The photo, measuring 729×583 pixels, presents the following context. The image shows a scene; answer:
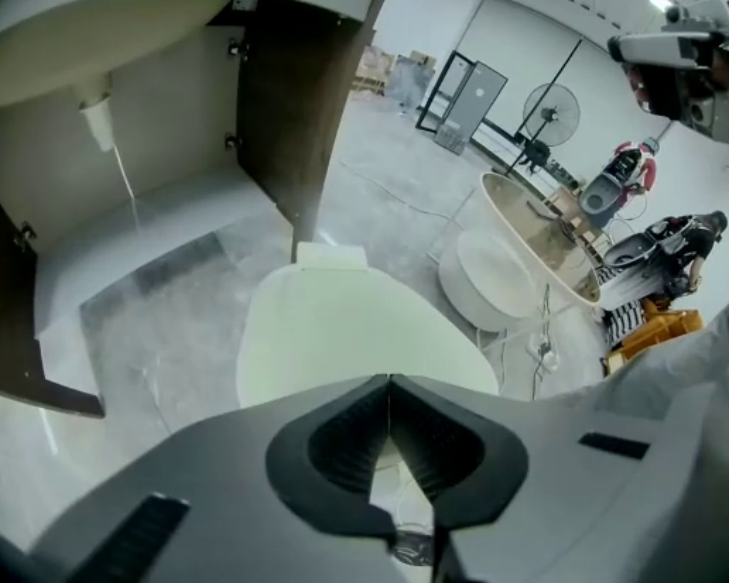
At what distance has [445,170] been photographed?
1.674m

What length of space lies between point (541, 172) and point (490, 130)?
3.546 ft

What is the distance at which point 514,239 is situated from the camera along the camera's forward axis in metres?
0.436

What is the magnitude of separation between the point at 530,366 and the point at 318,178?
1097mm

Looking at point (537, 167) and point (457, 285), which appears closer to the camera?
point (457, 285)

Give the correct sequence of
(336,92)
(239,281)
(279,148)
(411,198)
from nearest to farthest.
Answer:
(336,92)
(279,148)
(239,281)
(411,198)

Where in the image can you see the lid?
[353, 333]

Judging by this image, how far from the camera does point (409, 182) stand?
1315mm

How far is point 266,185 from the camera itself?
0.563m

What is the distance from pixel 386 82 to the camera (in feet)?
8.954

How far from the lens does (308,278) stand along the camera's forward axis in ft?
0.878

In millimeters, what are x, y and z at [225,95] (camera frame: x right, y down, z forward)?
(-431, -560, 422)

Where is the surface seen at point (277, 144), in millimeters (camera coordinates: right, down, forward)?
(-220, -352, 436)

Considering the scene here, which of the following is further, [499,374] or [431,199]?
[431,199]

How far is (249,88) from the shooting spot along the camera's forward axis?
1.307ft

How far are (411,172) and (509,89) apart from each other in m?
2.921

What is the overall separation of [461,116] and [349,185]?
1.864m

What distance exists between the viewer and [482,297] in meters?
0.655
